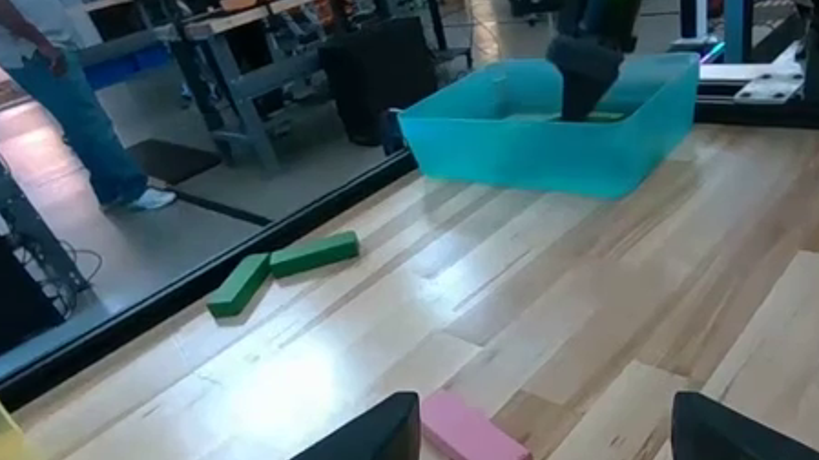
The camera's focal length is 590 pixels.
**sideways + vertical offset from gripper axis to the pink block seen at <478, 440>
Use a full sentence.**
The in-plane displacement from the gripper axis to the pink block seen at <478, 440> amounts to 20 mm left and 100 mm down.

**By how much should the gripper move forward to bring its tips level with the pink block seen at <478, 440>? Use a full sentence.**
The approach depth from the fingertips to the pink block seen at <478, 440> is about 157 mm.

